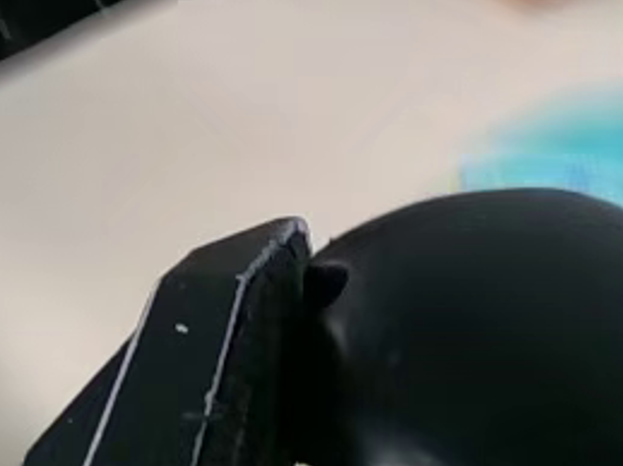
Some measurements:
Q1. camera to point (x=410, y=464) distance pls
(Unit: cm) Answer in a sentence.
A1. The camera is separated from point (x=410, y=464) by 7.2cm.

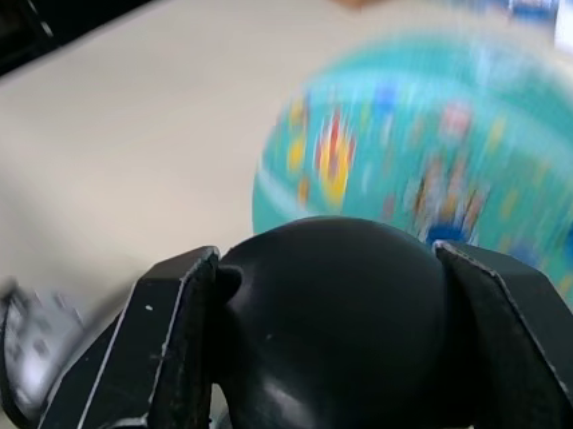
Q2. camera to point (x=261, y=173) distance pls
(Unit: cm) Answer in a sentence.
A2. The camera is separated from point (x=261, y=173) by 27.1cm.

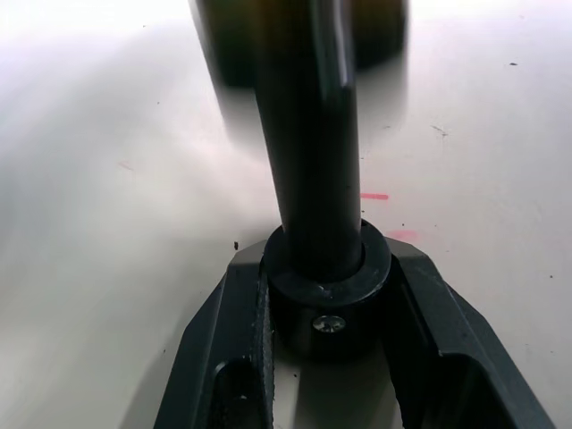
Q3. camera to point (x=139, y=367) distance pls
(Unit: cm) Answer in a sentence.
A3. The camera is separated from point (x=139, y=367) by 9.1cm.

